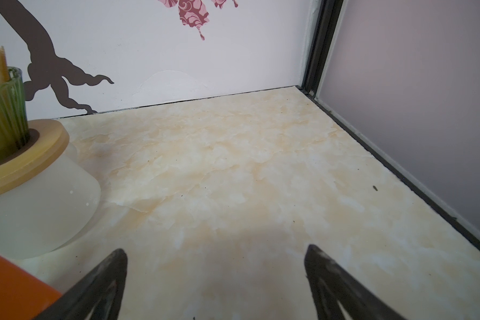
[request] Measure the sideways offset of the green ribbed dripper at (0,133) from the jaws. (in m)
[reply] Approximately 0.17 metres to the left.
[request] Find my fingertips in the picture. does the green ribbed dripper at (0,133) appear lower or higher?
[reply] In the picture, the green ribbed dripper at (0,133) appears higher than the fingertips.
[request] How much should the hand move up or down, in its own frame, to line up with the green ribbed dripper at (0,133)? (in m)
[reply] Estimate: 0.04 metres up.
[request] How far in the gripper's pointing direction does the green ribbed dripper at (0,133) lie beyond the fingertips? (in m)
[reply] Estimated 0.07 metres.
